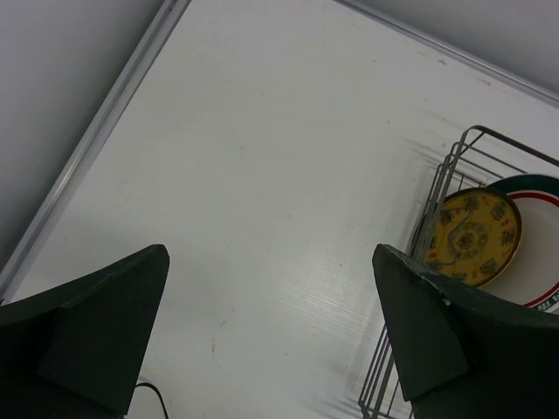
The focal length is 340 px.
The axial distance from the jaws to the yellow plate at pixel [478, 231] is 17.1 centimetres.
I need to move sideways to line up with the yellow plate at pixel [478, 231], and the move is 25.4 centimetres right.
